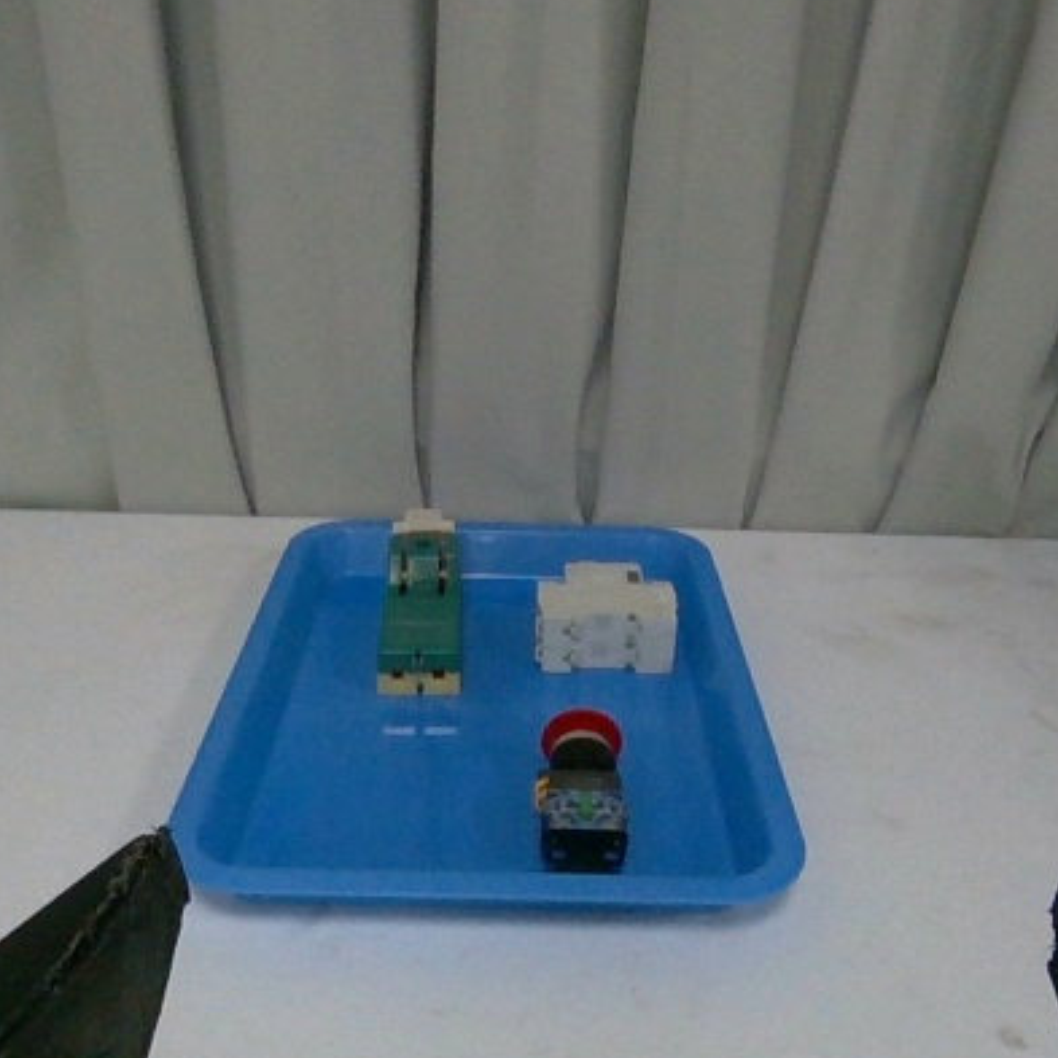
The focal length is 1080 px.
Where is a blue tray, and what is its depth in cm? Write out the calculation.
Pixel: (335, 792)
Edges: (219, 708), (762, 720)
Apparent size = sqrt((762 - 219)^2 + (720 - 708)^2) = 543 px
Physical size: about 26.0 cm
Distance from the camera = focal length * physical size / apparent size = 1080 * 26.0 / 543 = 51.7 cm
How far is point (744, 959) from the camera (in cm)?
43.2
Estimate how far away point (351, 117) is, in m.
0.596
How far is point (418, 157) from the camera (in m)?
0.612
